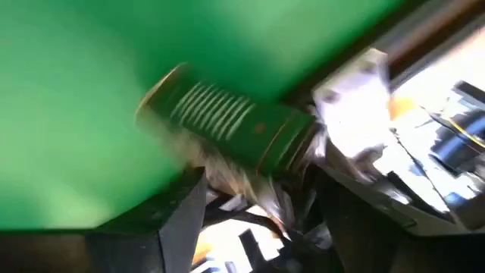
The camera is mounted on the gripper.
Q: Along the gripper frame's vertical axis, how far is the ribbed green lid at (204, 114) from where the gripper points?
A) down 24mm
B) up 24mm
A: B
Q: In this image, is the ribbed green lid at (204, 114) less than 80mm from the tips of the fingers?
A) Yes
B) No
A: A
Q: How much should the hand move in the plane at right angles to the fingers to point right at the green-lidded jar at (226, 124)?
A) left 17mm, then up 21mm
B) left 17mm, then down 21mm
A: A
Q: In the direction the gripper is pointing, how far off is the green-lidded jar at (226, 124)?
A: 12mm
